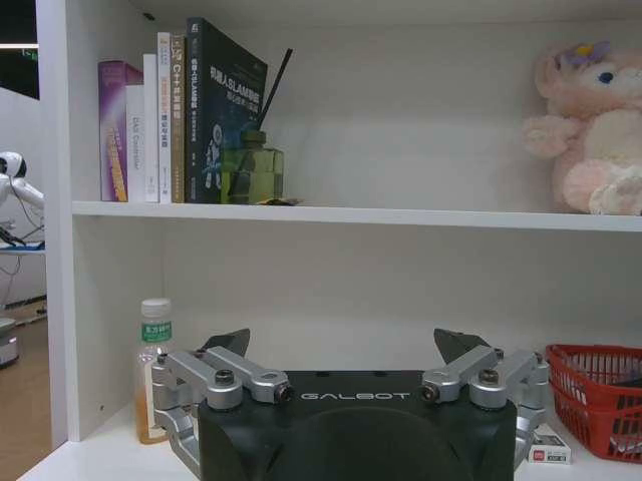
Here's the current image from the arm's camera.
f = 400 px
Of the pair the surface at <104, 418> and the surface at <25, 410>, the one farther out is the surface at <25, 410>.
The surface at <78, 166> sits 54.1 cm from the camera.
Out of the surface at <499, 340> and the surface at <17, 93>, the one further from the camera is the surface at <17, 93>.
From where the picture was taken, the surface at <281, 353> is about 76.7 cm away.
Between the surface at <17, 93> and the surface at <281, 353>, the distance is 455.3 cm.
